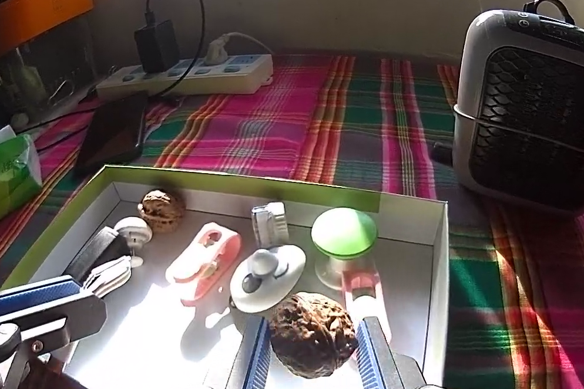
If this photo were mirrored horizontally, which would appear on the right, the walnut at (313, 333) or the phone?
the phone
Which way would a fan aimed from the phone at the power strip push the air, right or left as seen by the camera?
right
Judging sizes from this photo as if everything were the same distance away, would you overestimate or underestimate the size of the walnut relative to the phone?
overestimate
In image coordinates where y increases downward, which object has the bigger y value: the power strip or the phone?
the phone
